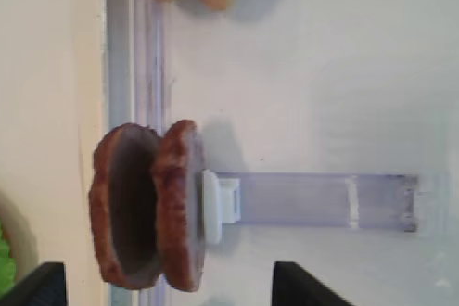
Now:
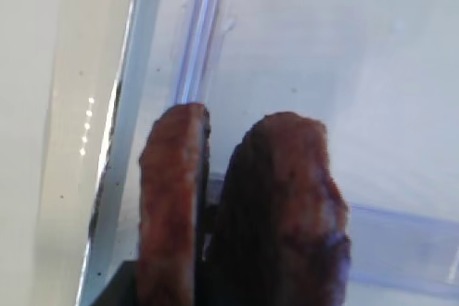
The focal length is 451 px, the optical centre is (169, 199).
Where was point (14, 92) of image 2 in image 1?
[62, 143]
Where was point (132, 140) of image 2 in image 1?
hidden
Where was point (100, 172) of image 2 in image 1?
hidden
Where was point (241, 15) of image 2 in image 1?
[180, 72]
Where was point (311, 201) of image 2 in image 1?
[164, 154]
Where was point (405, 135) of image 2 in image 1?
[305, 120]
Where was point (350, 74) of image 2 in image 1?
[256, 90]
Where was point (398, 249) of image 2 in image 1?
[323, 199]
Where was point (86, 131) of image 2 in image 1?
hidden
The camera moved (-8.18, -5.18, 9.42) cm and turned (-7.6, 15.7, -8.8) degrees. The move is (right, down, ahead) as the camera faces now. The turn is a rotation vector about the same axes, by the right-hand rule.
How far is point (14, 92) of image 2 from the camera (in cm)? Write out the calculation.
Match in image 1: (62, 143)
Lens distortion: small
Without the rotation = (62, 143) rotated by (7.6, -15.7, 8.8) degrees = (-70, 42)
Parallax in x = -70 − 14 = -84 px
Pixels from centre = -70 − 169 = -239 px
Depth = (focal length × move right − pixels from centre × move ahead) / parallax = (451 × (-8.18) − (-239) × 9.42) / (-84) = (-3689.18 − (-2251.38)) / (-84) = -1437.8 / (-84) = 17.1 cm
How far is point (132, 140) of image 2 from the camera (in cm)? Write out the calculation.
Match in image 1: hidden, so can't triangulate
Depth by eye ≈ 18.1 cm
